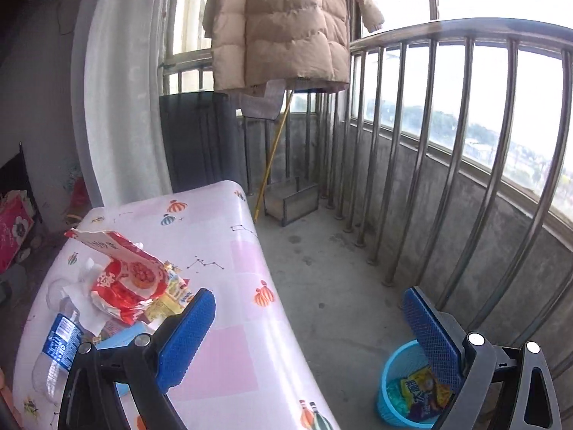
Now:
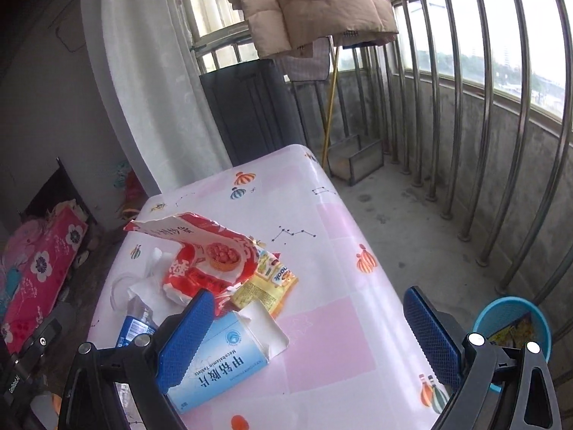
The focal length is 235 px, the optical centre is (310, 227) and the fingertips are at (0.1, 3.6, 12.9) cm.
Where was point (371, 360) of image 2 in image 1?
[254, 382]
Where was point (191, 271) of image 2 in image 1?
[115, 284]
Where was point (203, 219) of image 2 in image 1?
[124, 239]
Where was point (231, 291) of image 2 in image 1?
[143, 305]
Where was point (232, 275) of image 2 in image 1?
[147, 292]
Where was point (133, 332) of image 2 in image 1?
[62, 328]
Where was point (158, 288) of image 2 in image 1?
[87, 294]
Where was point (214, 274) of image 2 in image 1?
[133, 289]
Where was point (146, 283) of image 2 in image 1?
[77, 287]
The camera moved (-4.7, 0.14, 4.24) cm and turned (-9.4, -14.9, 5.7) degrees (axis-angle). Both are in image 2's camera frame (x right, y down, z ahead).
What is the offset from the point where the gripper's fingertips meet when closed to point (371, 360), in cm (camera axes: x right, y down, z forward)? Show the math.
Same point in image 1: (254, 382)
Lens distortion: too large to triangulate
Depth ~ 20.5 cm
Right of the camera ~ 6.2 cm
Down from the camera ~ 13.6 cm
From the fingertips = (right, down, depth) - fingertips = (6.2, 13.6, 20.5) - (0.1, 3.6, 12.9) = (6.1, 10.0, 7.6) cm
Between the fingers? no
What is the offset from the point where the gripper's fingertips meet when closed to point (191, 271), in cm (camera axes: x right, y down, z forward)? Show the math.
Same point in image 1: (115, 284)
Lens distortion: too large to triangulate
Depth ~ 30.5 cm
Right of the camera ~ -17.3 cm
Down from the camera ~ 6.4 cm
From the fingertips = (right, down, depth) - fingertips = (-17.3, 6.4, 30.5) - (0.1, 3.6, 12.9) = (-17.4, 2.8, 17.6) cm
Between the fingers? no
